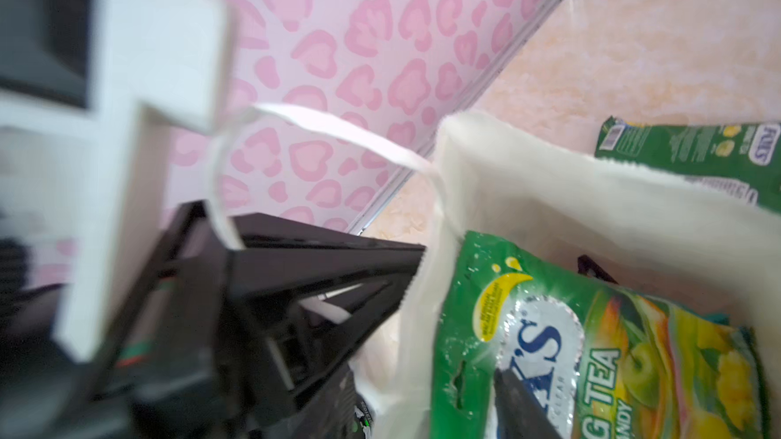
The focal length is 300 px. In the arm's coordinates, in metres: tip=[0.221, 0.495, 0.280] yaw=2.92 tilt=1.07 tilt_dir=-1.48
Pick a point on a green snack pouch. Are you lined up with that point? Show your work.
Green snack pouch: at (747, 160)
Going straight down, the gripper lands at: (466, 389)
Error right in the picture ≈ 0.208 m
Error up in the picture ≈ 0.168 m
Picture right, in the arm's axes = (cos(yaw), sin(yaw)) = (cos(2.92), sin(2.92)) = (-0.976, 0.220)
Picture up, in the arm's axes = (-sin(yaw), cos(yaw)) = (-0.220, -0.976)
Move = error right × picture right + error up × picture up = 0.208 × (-0.976, 0.220) + 0.168 × (-0.220, -0.976) = (-0.240, -0.118) m
New position = tip + move = (0.221, 0.495) + (-0.240, -0.118) = (-0.019, 0.377) m
Length of the move = √((-0.240)² + (-0.118)²) = 0.267 m
Lined up (within 0.02 m)? 0.267 ≥ 0.02, so no
